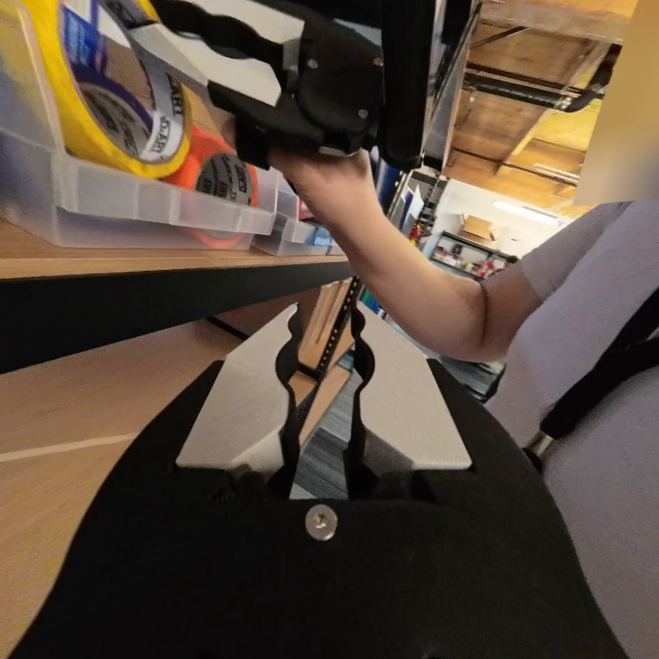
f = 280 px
### If you measured from the camera, how much farther would the spot at 619,6 be than the spot at 137,161? Answer in a sentence.
The spot at 619,6 is farther from the camera than the spot at 137,161 by 1501 millimeters.

### In this picture, how far from the camera is the spot at 368,197? Answer in a sentence.
By my estimate, the spot at 368,197 is 230 millimeters from the camera.

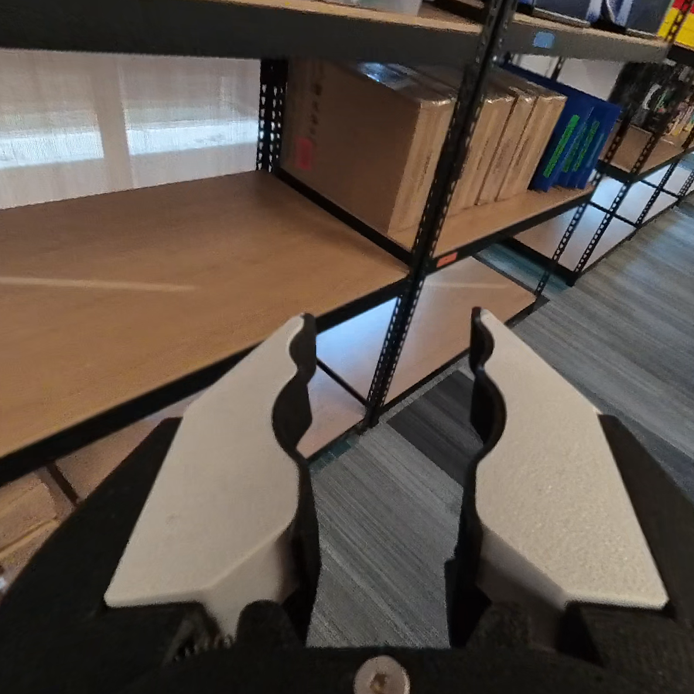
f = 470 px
### If you measured from the camera, how much farther would the spot at 399,71 be than the spot at 655,465? Answer in a sentence.
The spot at 399,71 is farther from the camera than the spot at 655,465 by 1098 millimeters.

### In this picture, how far from the camera is the spot at 597,4? Answer in a sentence.
By my estimate, the spot at 597,4 is 1069 millimeters from the camera.

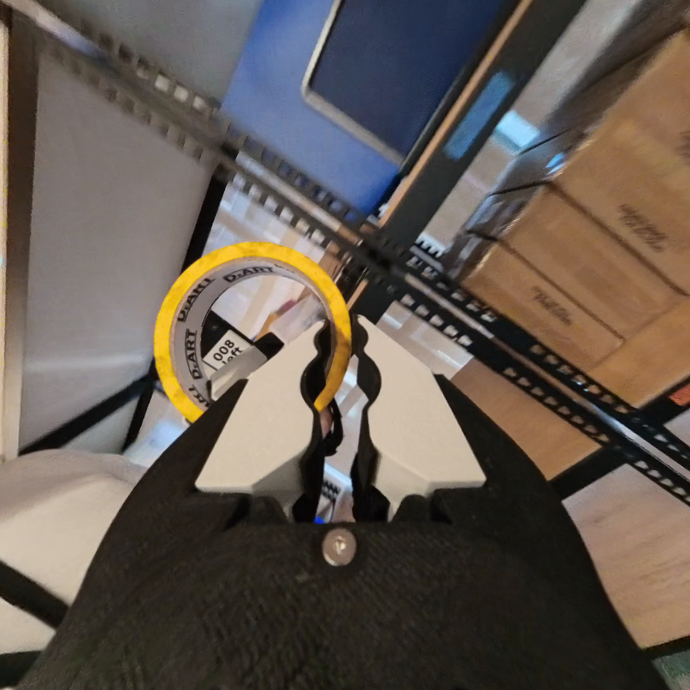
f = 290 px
### If you measured from the camera, how much farther would the spot at 666,273 be than the spot at 313,92? Answer in a sentence.
The spot at 666,273 is farther from the camera than the spot at 313,92 by 83 millimeters.

### In this picture, how far from the camera is the spot at 190,504? Answer in a sentence.
By my estimate, the spot at 190,504 is 60 millimeters from the camera.

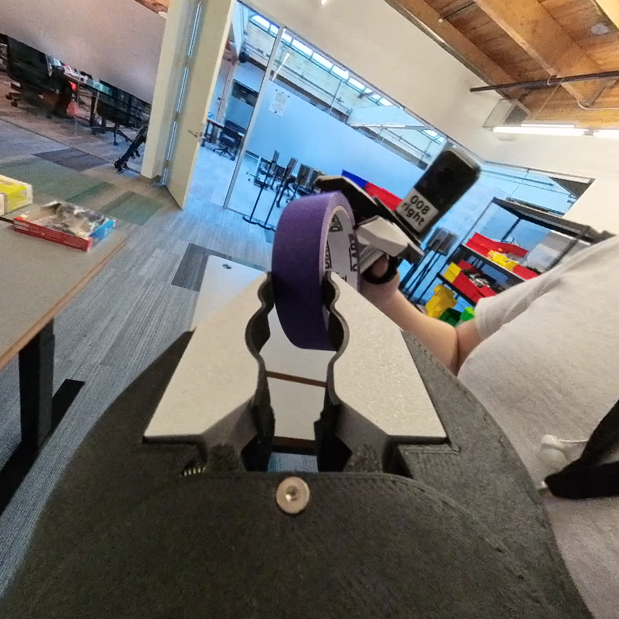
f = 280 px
### If you measured from the camera, how much farther would the spot at 186,60 be than the spot at 103,397? Answer in a sentence.
The spot at 186,60 is farther from the camera than the spot at 103,397 by 2043 millimeters.

### In this picture, how far from the camera is the spot at 55,154? Answer in a sentence.
By my estimate, the spot at 55,154 is 3208 millimeters from the camera.

